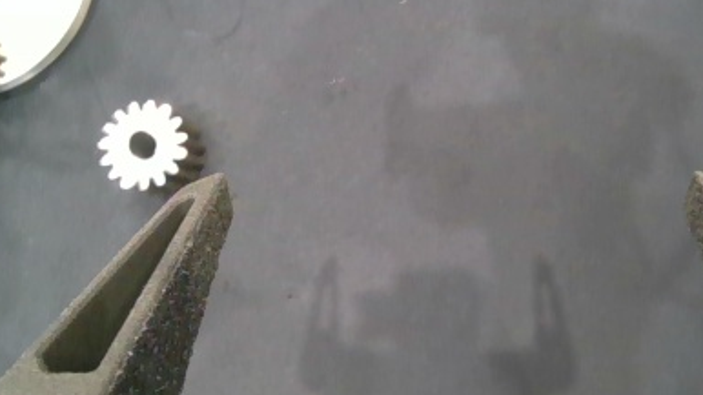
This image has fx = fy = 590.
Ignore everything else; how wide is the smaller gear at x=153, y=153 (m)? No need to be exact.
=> My estimate is 0.04 m.
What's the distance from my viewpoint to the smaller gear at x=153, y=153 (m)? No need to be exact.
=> The smaller gear at x=153, y=153 sits about 0.29 m away.
